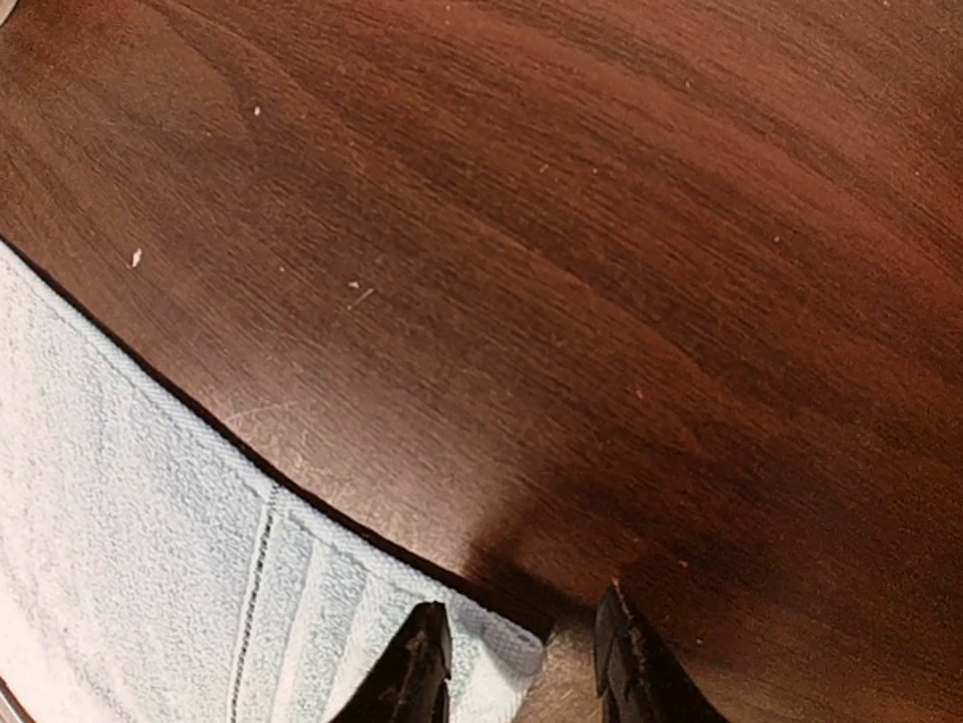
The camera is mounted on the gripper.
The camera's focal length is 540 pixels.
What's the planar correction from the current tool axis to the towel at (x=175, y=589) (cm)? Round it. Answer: It's 10 cm to the left and 3 cm down.
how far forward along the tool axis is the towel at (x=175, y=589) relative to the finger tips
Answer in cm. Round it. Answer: Estimated 2 cm.
